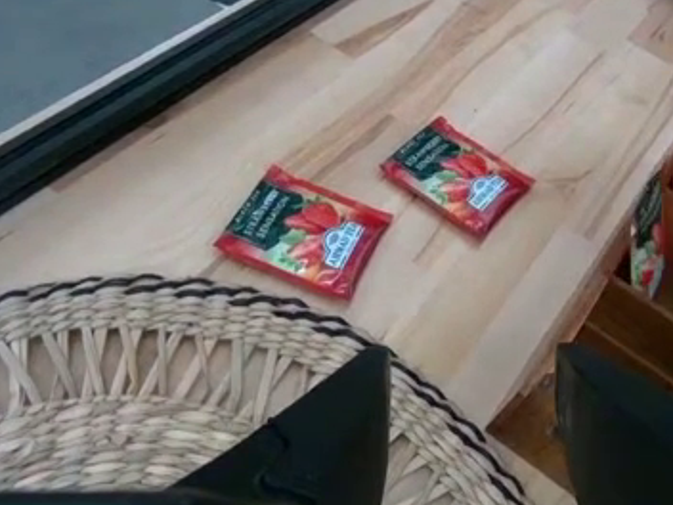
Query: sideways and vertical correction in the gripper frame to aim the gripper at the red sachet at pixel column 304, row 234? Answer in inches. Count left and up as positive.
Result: 2.8, -1.6
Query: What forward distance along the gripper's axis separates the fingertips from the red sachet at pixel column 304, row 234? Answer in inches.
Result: 8.6
